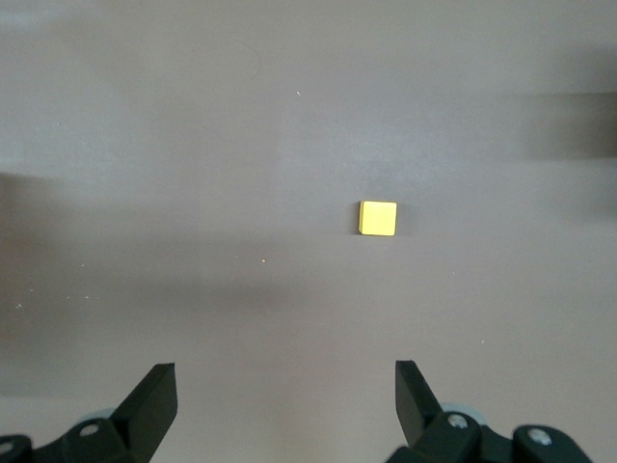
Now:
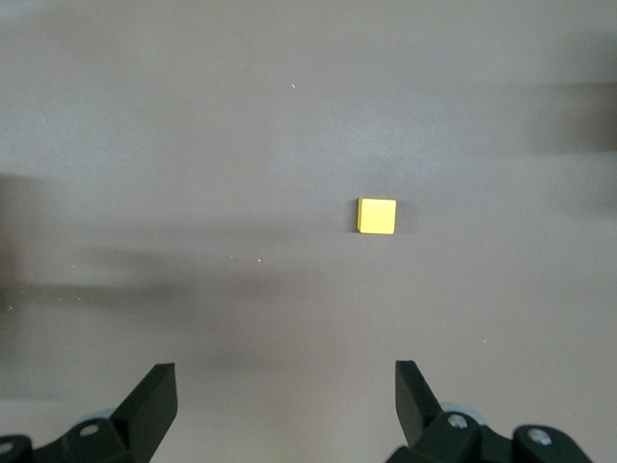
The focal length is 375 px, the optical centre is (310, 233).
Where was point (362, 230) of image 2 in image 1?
[364, 231]
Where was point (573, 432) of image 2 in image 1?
[571, 435]
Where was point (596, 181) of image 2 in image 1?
[590, 187]
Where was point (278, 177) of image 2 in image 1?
[282, 180]
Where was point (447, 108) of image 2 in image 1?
[446, 115]
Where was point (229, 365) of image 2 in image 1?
[232, 364]
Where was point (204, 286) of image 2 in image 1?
[209, 286]
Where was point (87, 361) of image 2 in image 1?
[92, 359]
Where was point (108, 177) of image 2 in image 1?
[118, 179]
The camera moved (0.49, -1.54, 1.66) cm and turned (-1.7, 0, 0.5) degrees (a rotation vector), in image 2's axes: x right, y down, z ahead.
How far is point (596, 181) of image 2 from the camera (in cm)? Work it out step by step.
In image 1: (590, 187)
Lens distortion: small
Without the rotation = (590, 187) rotated by (1.7, 0, -0.5) degrees = (591, 173)
Disparity in y = 173 - 181 = -8 px, too small to triangulate
Depth by eye ≈ 57.2 cm
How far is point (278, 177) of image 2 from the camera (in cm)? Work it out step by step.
In image 1: (282, 180)
Lens distortion: small
Without the rotation = (282, 180) rotated by (1.7, 0, -0.5) degrees = (281, 169)
Disparity in y = 169 - 177 = -8 px, too small to triangulate
Depth by eye ≈ 58.7 cm
